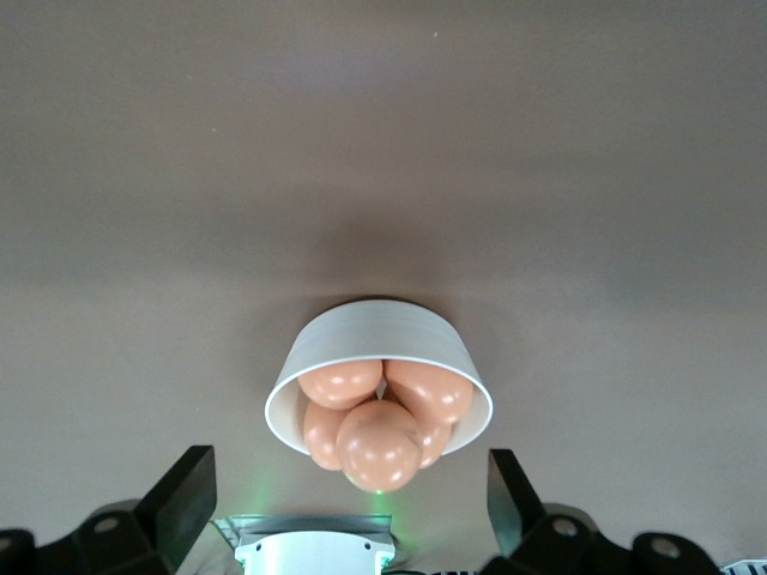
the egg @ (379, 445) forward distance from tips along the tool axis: 4 centimeters
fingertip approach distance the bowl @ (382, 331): 5 centimeters
